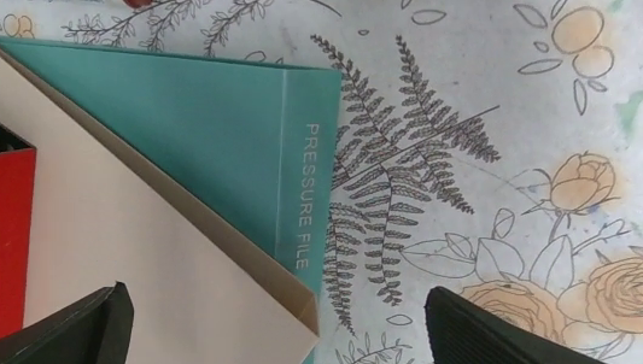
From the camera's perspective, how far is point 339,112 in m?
0.180

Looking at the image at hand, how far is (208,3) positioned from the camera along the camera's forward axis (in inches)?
7.31

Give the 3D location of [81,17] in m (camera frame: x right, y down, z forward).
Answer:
(-0.095, -0.065, 0.204)

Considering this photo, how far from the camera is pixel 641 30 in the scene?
0.485 feet

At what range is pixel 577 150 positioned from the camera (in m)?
0.160

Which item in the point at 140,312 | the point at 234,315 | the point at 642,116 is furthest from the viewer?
the point at 140,312

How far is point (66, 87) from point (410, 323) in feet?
0.541

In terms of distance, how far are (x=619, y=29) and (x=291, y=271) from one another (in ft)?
0.405

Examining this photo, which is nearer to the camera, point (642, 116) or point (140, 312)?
point (642, 116)

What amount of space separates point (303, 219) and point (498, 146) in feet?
0.224

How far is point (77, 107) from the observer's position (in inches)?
7.94

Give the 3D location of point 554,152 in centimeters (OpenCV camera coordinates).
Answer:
(7.0, -0.9, 16.2)

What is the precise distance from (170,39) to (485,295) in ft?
0.481

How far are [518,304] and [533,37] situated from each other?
0.085 m

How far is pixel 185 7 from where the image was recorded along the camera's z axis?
0.620 feet

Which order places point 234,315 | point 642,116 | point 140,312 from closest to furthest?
point 642,116
point 234,315
point 140,312

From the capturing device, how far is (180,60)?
0.182 m

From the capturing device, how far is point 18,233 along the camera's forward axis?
21.9cm

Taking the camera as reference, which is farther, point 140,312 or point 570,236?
point 140,312

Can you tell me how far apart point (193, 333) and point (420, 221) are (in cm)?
9.3

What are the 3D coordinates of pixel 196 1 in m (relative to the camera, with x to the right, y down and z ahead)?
(-0.045, -0.064, 0.187)

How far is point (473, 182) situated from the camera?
6.78 inches
